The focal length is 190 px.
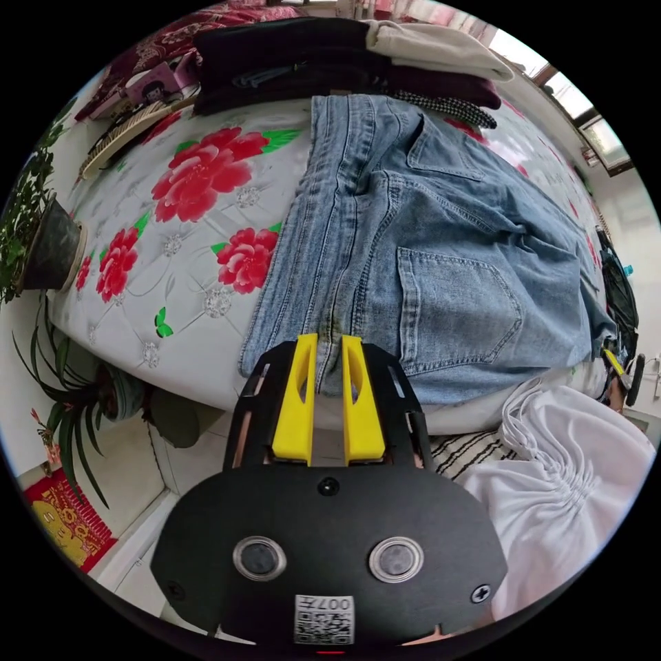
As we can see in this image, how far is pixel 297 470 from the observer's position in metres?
0.049

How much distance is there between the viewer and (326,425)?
20.1 cm

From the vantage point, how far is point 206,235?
0.641 ft

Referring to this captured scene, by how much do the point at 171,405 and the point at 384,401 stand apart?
0.952 metres

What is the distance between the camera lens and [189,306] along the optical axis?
192mm

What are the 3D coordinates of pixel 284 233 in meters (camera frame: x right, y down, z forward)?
(-0.053, -0.113, 0.194)

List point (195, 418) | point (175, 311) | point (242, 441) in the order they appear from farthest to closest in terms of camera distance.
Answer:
point (195, 418) → point (175, 311) → point (242, 441)

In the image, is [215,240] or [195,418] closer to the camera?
[215,240]

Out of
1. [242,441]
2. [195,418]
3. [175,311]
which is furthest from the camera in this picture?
[195,418]

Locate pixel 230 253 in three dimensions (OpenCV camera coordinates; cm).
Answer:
(-12.0, -9.7, 19.7)

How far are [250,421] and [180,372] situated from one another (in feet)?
0.661

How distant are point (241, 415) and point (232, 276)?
0.178 meters

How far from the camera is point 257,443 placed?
2.44 inches

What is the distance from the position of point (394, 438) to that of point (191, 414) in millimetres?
931

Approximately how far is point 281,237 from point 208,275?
0.097 metres

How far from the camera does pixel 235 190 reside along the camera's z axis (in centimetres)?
19.6

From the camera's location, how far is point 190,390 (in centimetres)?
20.3

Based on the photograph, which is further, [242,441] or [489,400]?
[489,400]

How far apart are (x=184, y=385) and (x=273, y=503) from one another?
23.7 centimetres

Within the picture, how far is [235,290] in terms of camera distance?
19.6 centimetres

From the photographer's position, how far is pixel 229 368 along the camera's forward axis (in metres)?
0.195

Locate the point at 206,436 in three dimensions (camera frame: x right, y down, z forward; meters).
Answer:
(-0.806, 0.646, 0.976)

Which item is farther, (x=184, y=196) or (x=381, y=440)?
(x=184, y=196)
